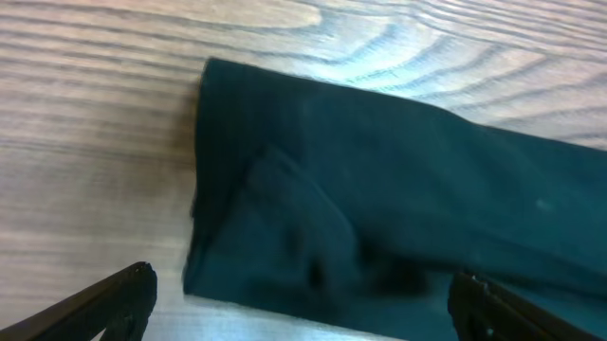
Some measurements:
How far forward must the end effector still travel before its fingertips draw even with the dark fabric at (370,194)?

approx. 6.8 cm

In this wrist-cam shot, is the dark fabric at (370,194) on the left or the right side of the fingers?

right

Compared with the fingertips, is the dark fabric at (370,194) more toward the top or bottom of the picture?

top

